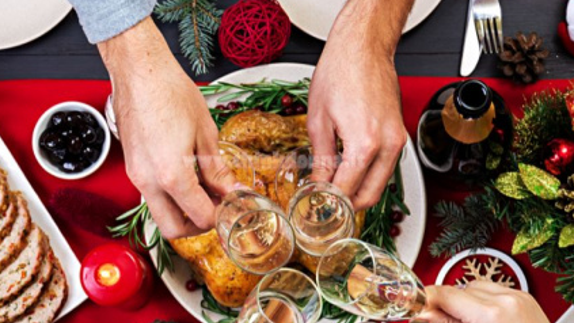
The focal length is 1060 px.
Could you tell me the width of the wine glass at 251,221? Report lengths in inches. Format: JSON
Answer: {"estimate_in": 2.7}
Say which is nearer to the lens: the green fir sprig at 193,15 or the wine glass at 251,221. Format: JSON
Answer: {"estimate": "wine glass"}
